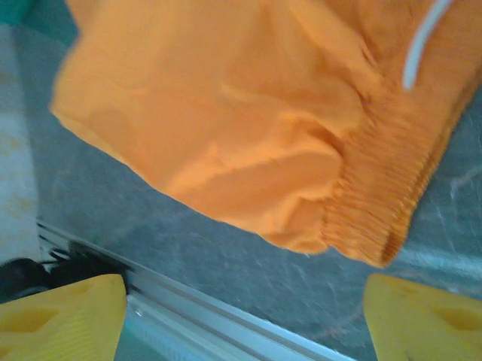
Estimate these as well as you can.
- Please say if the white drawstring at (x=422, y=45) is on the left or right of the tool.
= right
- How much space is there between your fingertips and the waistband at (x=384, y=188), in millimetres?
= 117
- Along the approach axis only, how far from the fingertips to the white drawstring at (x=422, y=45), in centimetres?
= 9.1
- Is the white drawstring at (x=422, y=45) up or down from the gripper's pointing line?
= up
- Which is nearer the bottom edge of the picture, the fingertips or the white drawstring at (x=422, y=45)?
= the fingertips
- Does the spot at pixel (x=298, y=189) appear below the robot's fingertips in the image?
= no
